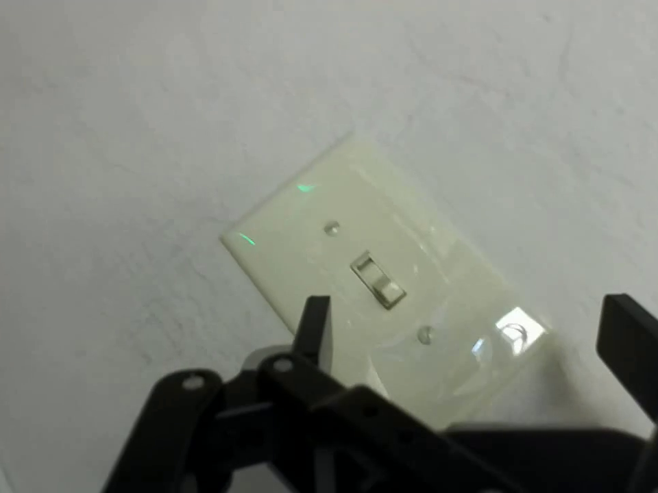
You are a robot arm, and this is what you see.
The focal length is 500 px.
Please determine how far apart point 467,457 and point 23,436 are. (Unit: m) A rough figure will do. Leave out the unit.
0.20

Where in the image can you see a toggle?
382,282

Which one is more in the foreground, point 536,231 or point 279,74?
point 536,231

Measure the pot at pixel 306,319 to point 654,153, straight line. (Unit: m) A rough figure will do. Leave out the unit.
Not in the image

